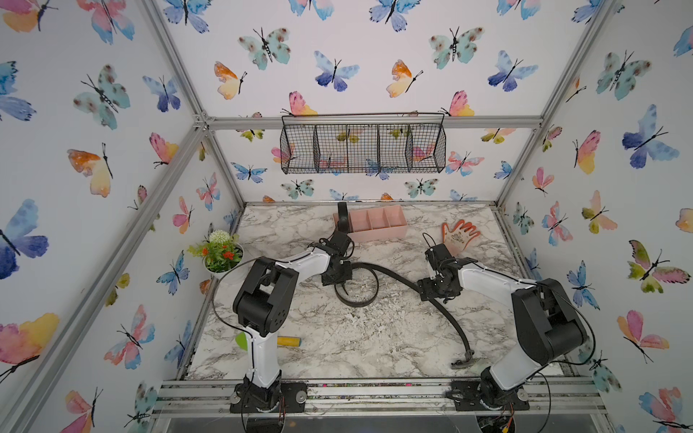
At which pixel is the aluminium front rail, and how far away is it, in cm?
(563, 397), 76.6 cm
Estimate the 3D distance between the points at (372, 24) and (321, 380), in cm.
101.9
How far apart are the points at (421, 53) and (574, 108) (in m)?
0.53
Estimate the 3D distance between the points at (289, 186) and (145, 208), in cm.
60.3
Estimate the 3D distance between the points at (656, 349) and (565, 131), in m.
0.66
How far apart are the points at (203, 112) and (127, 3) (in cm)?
30.5
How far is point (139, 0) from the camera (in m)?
0.69
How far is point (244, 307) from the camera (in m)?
0.52
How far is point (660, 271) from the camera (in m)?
0.59
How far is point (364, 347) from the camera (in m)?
0.84
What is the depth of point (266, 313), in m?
0.51
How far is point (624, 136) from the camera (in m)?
0.68
